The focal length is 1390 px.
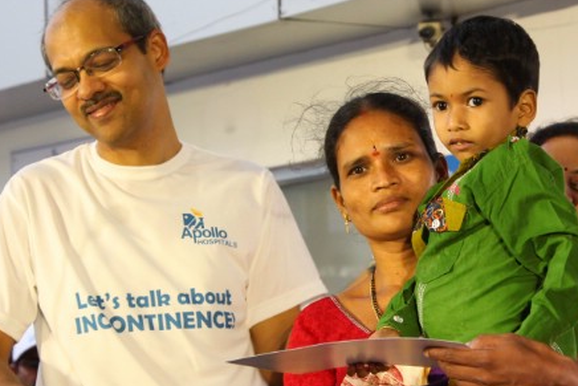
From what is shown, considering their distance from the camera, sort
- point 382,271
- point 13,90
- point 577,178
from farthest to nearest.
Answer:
point 13,90
point 577,178
point 382,271

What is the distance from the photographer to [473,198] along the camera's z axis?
7.79ft

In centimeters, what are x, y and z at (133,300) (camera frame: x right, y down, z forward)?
(-29, 20, 268)

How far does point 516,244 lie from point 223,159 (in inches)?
33.0

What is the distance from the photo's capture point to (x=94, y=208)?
276 centimetres

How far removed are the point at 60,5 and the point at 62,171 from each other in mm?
341

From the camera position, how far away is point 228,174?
2.86m

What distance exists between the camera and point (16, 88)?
6.29m

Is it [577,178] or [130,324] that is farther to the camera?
[577,178]

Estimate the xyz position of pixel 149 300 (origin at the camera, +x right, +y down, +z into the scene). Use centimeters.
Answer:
(-26, 20, 268)

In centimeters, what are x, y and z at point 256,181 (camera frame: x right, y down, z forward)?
(-7, -2, 289)

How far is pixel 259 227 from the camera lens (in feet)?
9.26

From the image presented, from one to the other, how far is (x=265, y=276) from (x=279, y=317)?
3.4 inches

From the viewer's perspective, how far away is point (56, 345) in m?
2.69

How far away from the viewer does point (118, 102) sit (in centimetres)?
274

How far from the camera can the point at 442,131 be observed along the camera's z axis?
9.23 ft

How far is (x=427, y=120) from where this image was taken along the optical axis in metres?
2.76

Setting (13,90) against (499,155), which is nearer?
(499,155)

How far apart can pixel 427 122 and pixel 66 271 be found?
2.49ft

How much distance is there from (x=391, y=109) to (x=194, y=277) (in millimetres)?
502

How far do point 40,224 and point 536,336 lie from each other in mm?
1083

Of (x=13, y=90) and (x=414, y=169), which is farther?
(x=13, y=90)

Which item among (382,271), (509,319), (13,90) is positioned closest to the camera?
(509,319)
